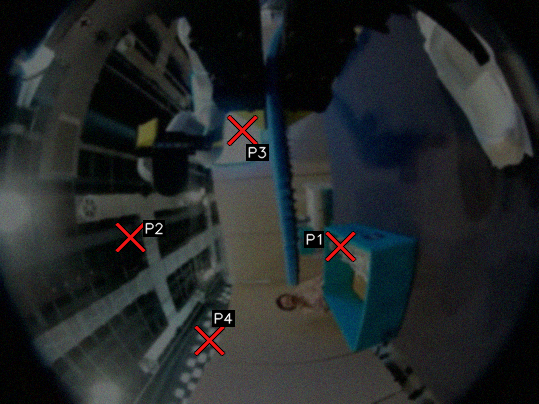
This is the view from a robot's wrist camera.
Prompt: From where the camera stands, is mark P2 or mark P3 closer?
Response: Mark P3.

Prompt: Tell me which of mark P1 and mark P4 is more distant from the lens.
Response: Mark P4.

